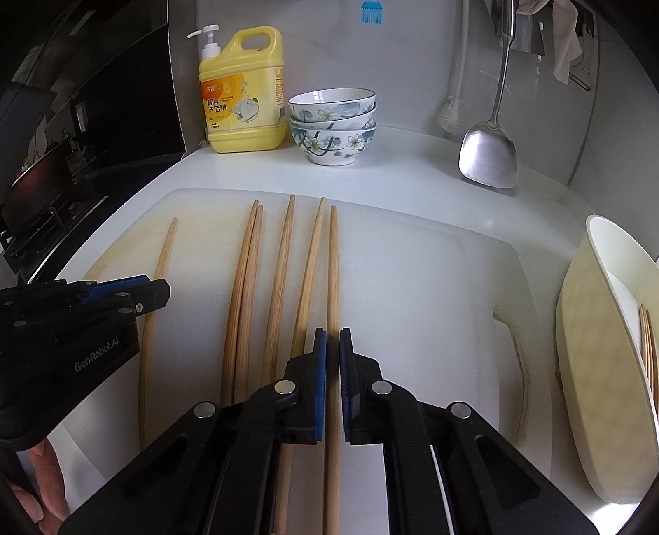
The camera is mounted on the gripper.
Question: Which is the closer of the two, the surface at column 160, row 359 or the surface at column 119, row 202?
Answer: The surface at column 160, row 359.

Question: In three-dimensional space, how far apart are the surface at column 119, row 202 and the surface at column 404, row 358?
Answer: roughly 45.6 cm

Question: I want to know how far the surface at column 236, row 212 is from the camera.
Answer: About 21.8 cm from the camera.

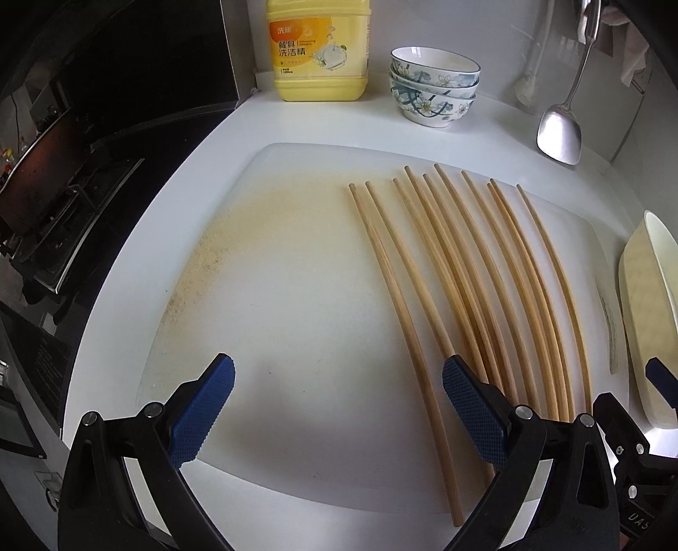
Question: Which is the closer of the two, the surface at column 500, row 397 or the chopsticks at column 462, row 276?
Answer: The surface at column 500, row 397.

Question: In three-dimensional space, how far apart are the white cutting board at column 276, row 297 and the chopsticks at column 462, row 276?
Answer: roughly 11.9 cm

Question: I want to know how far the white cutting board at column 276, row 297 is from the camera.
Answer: About 15.5 cm from the camera.

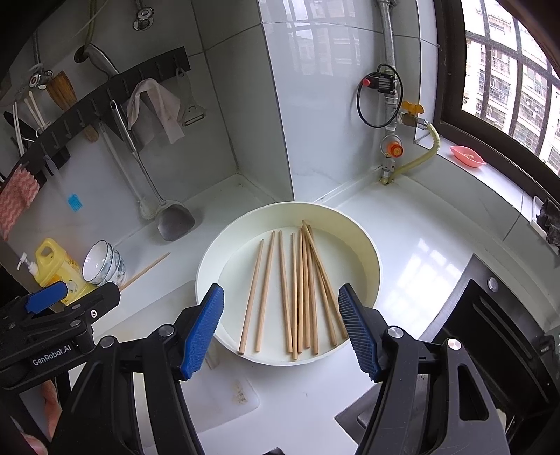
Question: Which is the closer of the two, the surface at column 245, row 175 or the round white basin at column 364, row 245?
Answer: The round white basin at column 364, row 245.

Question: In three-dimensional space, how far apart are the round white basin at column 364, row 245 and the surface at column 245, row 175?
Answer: roughly 40.6 cm

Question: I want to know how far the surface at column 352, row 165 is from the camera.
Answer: About 47.1 cm from the camera.

